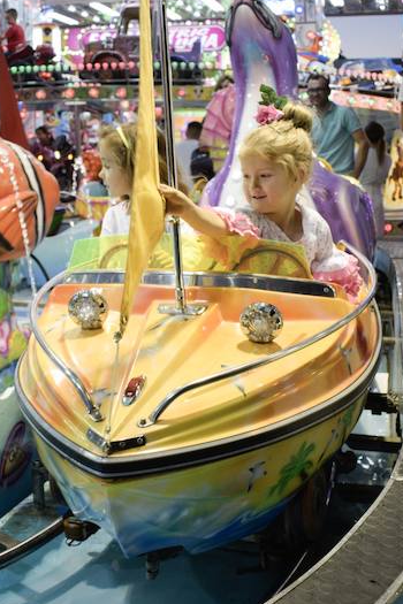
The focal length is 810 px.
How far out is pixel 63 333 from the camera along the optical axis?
249 cm

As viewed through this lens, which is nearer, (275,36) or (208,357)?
(208,357)

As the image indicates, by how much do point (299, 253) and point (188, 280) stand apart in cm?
38

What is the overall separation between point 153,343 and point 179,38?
1623cm

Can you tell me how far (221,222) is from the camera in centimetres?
258

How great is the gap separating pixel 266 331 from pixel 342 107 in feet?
12.1

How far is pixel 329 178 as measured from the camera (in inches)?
160

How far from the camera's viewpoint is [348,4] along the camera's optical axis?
19.1 m

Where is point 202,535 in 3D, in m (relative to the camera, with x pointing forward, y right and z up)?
(2.12, 0.00, -0.60)

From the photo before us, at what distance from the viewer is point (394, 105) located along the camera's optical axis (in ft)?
36.3

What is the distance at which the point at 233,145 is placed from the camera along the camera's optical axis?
426 cm

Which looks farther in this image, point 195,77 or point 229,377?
point 195,77

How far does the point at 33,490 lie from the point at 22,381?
3.31ft

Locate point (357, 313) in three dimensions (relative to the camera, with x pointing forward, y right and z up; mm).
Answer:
(2393, 459, -33)

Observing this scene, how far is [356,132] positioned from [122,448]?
165 inches

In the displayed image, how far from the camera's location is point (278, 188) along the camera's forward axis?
269 centimetres

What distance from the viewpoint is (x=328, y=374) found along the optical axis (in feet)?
7.53

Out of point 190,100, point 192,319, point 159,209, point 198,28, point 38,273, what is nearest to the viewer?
point 159,209

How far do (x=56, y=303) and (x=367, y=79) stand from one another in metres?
12.2

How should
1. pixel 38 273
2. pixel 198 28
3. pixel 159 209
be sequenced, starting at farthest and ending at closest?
pixel 198 28, pixel 38 273, pixel 159 209

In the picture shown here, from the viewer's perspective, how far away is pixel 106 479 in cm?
191

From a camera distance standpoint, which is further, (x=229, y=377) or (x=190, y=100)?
(x=190, y=100)

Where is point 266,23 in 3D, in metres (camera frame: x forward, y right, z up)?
(4.23, 0.35, 1.48)
